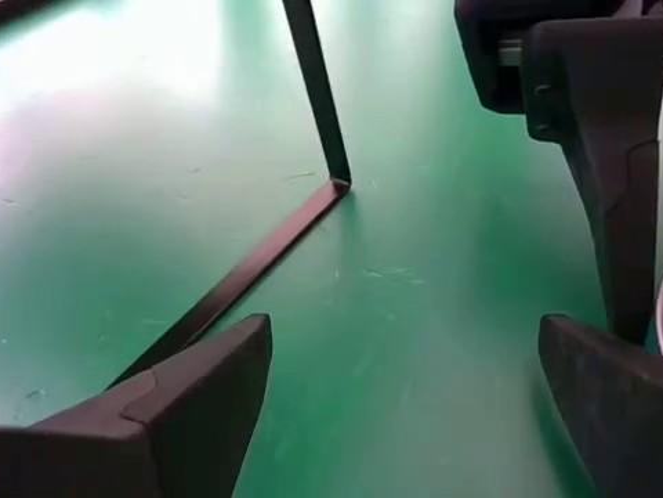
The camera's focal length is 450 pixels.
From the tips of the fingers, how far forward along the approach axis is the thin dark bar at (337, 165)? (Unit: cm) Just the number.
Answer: 8.5
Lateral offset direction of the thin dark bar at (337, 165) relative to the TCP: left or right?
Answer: left
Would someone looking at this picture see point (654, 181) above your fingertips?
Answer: yes
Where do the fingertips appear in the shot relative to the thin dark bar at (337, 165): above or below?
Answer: below
